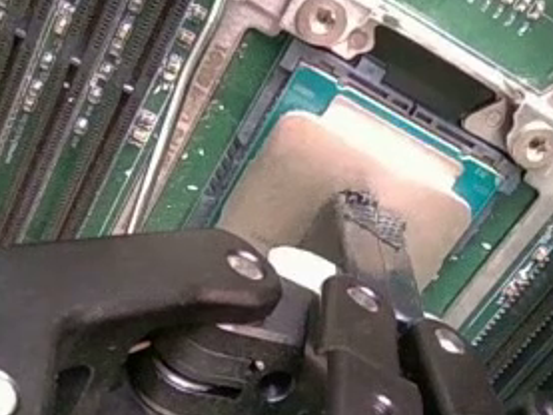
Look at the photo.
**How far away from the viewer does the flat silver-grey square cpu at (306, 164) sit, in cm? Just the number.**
15

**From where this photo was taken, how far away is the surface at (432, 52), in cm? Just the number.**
14

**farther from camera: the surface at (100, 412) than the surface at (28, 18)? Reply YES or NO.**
NO

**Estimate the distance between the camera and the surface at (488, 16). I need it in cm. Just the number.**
14

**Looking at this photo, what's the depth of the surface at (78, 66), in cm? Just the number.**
15

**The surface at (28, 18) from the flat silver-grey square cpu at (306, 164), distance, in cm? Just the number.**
5

